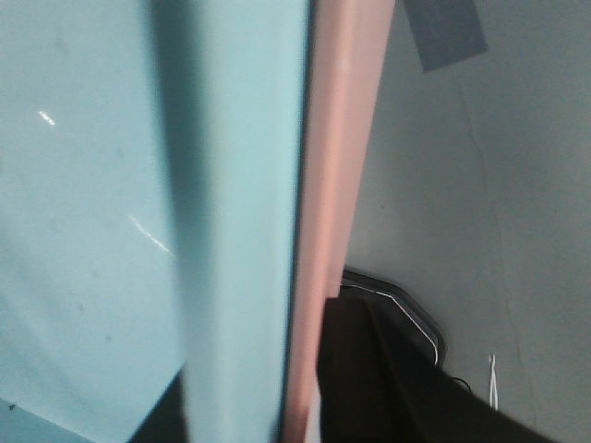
So how far is point (133,84) from point (452,230) (cm)? About 89.1cm.
Camera-to-point (142,108) range (cm)? About 15.3cm.
So how far away from us is point (300,419) in this picture (cm)? About 9.4cm.
Based on this photo, what's the distance between point (326,423) and point (300,419) (cm)? About 1.6cm.
